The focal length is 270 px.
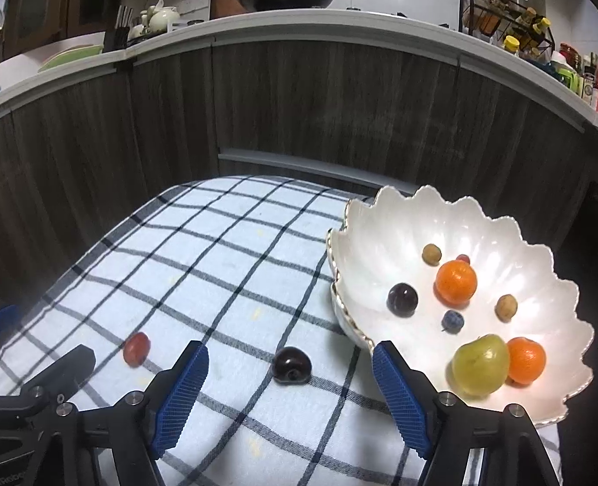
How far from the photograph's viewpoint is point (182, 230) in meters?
0.32

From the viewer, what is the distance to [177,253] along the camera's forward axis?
11.09 inches

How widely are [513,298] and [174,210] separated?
44.0 cm

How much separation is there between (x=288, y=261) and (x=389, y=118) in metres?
0.44

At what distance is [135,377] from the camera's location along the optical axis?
0.539 feet

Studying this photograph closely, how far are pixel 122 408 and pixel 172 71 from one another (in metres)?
0.86

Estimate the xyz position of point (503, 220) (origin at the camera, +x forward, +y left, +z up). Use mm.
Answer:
(269, -262, 37)

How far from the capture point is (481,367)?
0.14 meters

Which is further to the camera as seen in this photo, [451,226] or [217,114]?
[217,114]

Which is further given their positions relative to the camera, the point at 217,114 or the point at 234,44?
the point at 217,114

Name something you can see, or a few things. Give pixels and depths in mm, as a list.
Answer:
- dark cherry (291,364): 171 mm

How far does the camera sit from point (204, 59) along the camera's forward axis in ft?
1.88

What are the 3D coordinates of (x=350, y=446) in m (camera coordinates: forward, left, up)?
(0.139, -0.036, -0.135)

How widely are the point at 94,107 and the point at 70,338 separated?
0.80 meters

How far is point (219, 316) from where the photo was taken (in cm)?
22.1

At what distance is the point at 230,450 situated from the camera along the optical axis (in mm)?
132

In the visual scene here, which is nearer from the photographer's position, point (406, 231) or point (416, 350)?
point (416, 350)

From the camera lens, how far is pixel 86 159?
631 mm
